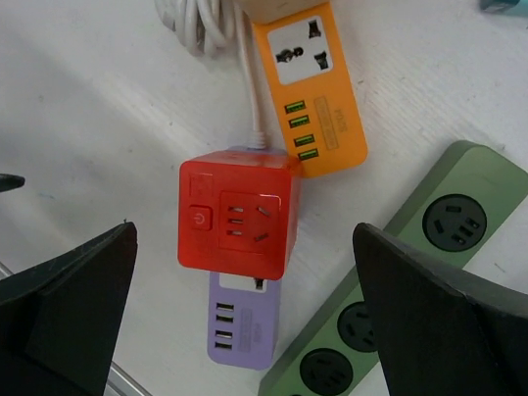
Query: To separate the green power strip near x=473, y=187 from the red cube adapter near x=238, y=194 by inserting the gripper between them, on which side of the green power strip near x=473, y=187 does it enter in the image, right or left?
A) left
B) right
Result: A
Query: If the green power strip near x=473, y=187 started tipping sideways toward the lavender socket strip near x=243, y=331, which side of the green power strip near x=473, y=187, right or left as the camera sees it, would need a brace?
A) right
B) left
Result: B
Query: If you index the photo as a matrix with rows counted from the top, does the red cube adapter near x=238, y=194 sit in an earlier row than the lavender socket strip near x=243, y=331?
A) yes
B) no
Result: A
